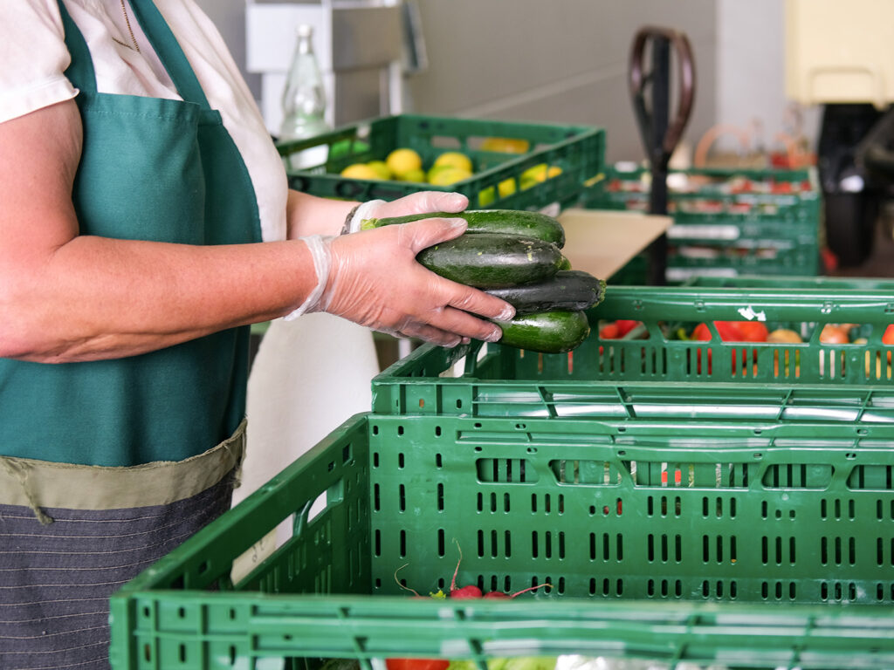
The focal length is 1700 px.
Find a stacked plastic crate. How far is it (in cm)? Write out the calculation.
Pixel: (725, 221)
Endpoints: (587, 205), (820, 228)
Size in pixels = √((820 − 587)² + (228 − 205)²) = 234 px
Physical size ≈ 47.6 cm
Depth = focal length × physical size ÷ size in pixels = 1700 × 47.6 ÷ 234 = 345.8 cm
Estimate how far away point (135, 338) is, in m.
1.685
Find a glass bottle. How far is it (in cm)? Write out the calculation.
Pixel: (304, 102)
Endpoints: (302, 23), (304, 168)
Size in pixels = √((304 − 302)² + (168 − 23)²) = 145 px
Physical size ≈ 24.9 cm
Depth = focal length × physical size ÷ size in pixels = 1700 × 24.9 ÷ 145 = 291.9 cm
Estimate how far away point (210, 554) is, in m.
1.518
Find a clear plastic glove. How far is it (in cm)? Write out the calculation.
Pixel: (401, 283)
Endpoints: (311, 253), (510, 317)
Size in pixels = √((510 − 311)² + (317 − 253)²) = 209 px
Physical size ≈ 21.8 cm
Depth = focal length × physical size ÷ size in pixels = 1700 × 21.8 ÷ 209 = 177.3 cm
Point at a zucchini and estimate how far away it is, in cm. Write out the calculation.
Pixel: (491, 223)
Endpoints: (364, 220), (564, 229)
Size in pixels = √((564 − 364)² + (229 − 220)²) = 200 px
Physical size ≈ 22.1 cm
Depth = focal length × physical size ÷ size in pixels = 1700 × 22.1 ÷ 200 = 187.8 cm
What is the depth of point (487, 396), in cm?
174.6
